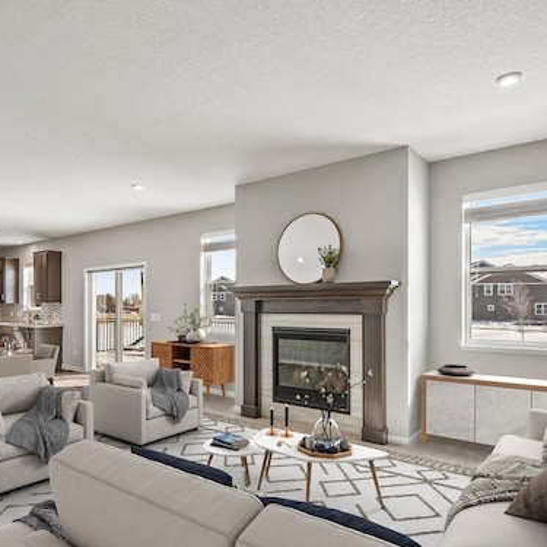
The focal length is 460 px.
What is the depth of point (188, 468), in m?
1.47
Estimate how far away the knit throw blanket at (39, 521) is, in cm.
166.3
